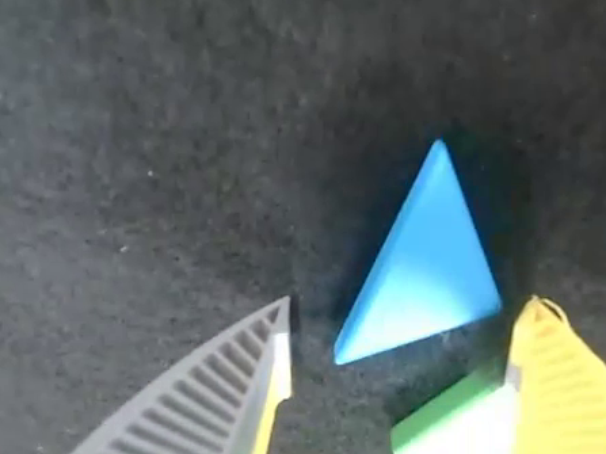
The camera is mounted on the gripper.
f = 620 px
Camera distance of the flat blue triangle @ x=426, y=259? 10.3 centimeters.
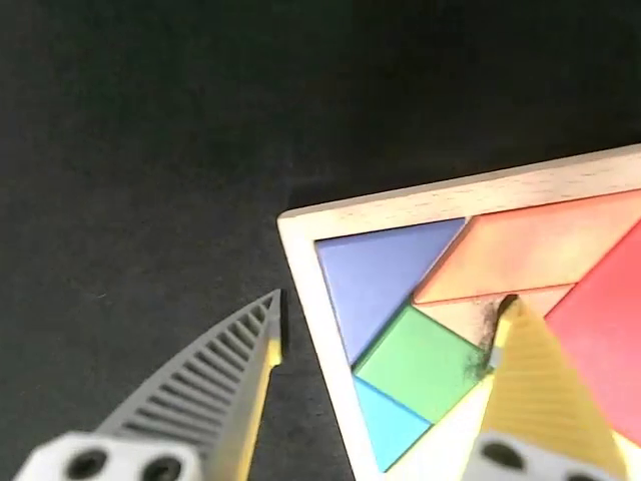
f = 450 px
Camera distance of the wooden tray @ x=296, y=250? 14.8 centimeters.
